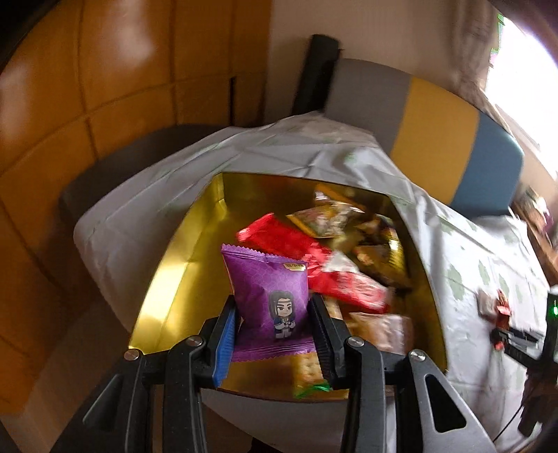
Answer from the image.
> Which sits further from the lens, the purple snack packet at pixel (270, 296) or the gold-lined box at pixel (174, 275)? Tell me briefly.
The gold-lined box is the farther one.
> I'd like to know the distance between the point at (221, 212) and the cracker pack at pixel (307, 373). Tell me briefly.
approx 9.6 inches
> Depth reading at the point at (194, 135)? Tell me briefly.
About 22.2 inches from the camera.
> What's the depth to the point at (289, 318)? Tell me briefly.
Close to 4.0 inches.
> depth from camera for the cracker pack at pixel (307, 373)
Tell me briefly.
Close to 6.0 inches.
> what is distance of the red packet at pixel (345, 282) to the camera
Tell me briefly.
Roughly 7.9 inches.
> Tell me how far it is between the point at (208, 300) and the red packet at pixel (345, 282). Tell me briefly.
Roughly 5.6 inches in a straight line.
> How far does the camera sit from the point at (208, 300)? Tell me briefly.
That's 8.4 inches.
